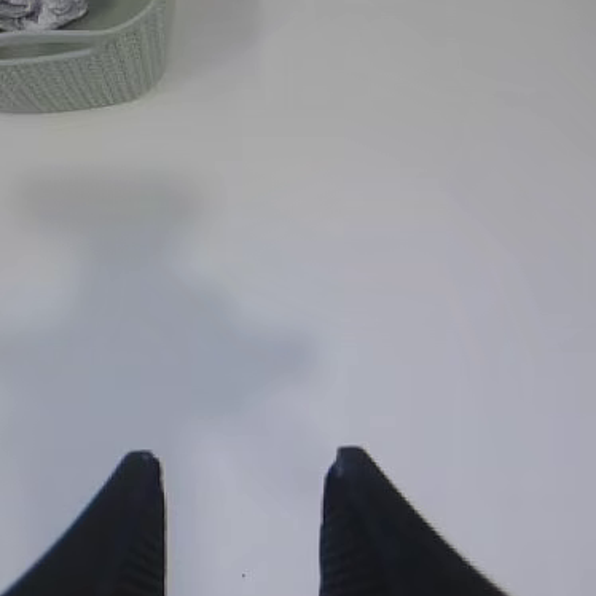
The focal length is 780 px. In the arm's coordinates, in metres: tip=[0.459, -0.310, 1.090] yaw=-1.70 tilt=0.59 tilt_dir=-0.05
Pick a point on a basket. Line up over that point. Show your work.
Basket: at (102, 61)
Going straight down, the gripper lands at: (259, 449)
Offset right in the picture: about -0.080 m
Offset up in the picture: about 0.203 m
Picture right, in the arm's axes = (cos(yaw), sin(yaw)) = (cos(-1.70), sin(-1.70)) = (-0.129, -0.992)
Picture up, in the arm's axes = (-sin(yaw), cos(yaw)) = (0.992, -0.129)
Move = offset right * picture right + offset up * picture up = -0.080 * (-0.129, -0.992) + 0.203 * (0.992, -0.129) = (0.212, 0.053) m
Goal = tip + move = (0.459, -0.310) + (0.212, 0.053) = (0.671, -0.257) m
Distance to move = sqrt(0.212^2 + 0.053^2) = 0.219 m
Lined up before moving (within 0.02 m)? 0.219 >= 0.02, so no
